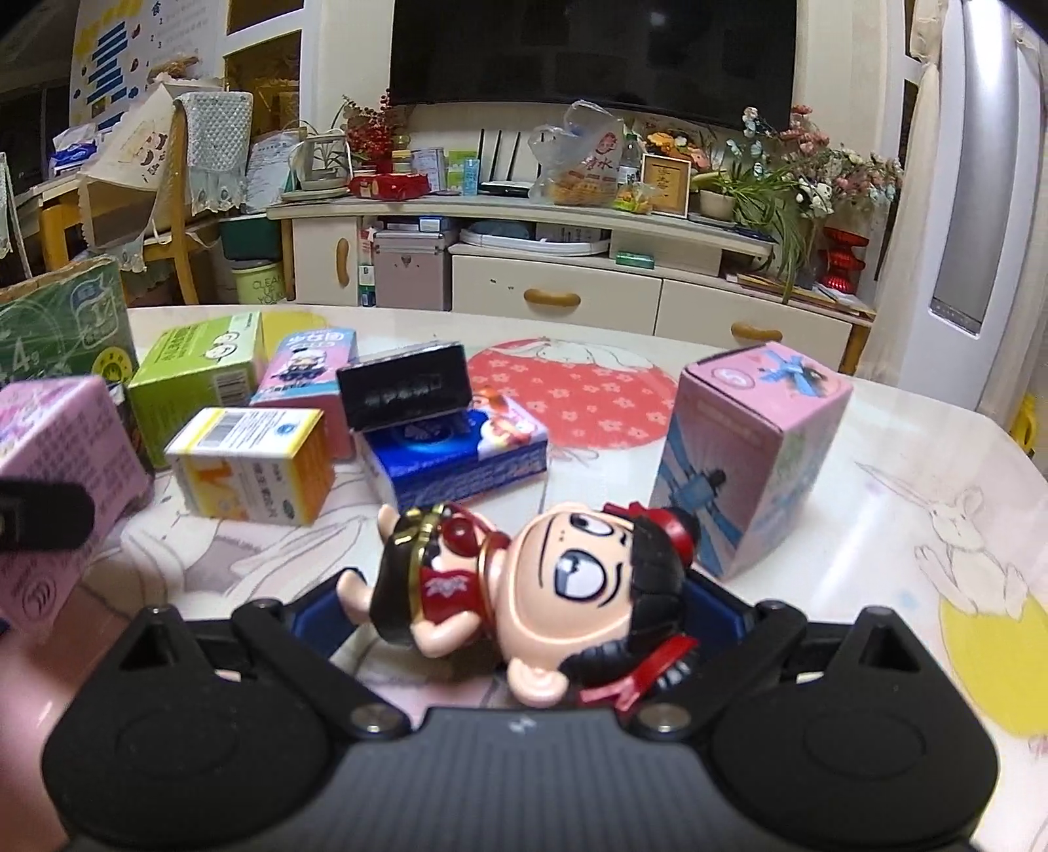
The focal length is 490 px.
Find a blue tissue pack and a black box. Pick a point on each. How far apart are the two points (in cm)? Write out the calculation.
Blue tissue pack: pixel (452, 453), depth ≈ 17.3 cm
Black box: pixel (410, 384), depth ≈ 16.2 cm
Difference across the image ≈ 2.7 cm
Depth difference = 17.3 − 16.2 = 1.1 cm
Distance = √(difference across the image² + depth difference²) = √(2.7² + 1.1²) = 2.9 cm
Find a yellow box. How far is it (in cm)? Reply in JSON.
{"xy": [253, 463], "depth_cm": 15.3}
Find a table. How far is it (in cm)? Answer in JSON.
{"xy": [885, 459], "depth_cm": 22.9}
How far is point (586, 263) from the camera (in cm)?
106.4
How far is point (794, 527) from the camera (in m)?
0.182
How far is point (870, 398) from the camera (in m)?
0.293
